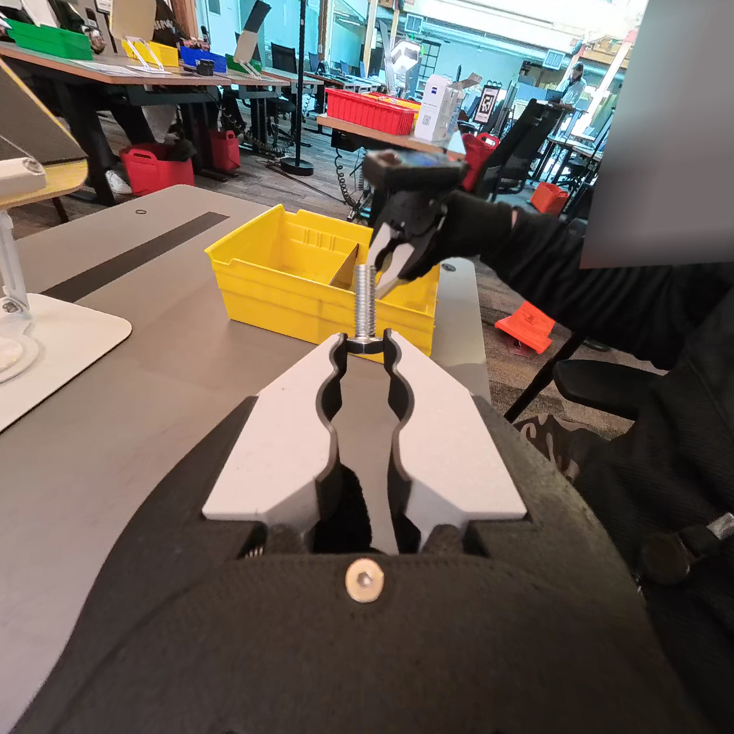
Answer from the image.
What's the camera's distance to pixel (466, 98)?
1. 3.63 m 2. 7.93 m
1
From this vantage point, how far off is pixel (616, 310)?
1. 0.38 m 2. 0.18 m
1
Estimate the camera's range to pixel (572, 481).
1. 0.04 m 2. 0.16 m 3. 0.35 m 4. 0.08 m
3
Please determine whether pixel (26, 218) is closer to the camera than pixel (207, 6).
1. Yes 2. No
1
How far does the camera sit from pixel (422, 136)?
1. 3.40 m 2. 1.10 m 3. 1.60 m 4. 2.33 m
3
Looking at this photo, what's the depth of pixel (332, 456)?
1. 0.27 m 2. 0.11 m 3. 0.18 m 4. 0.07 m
4
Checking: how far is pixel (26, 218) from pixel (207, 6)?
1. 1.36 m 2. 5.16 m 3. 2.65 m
2
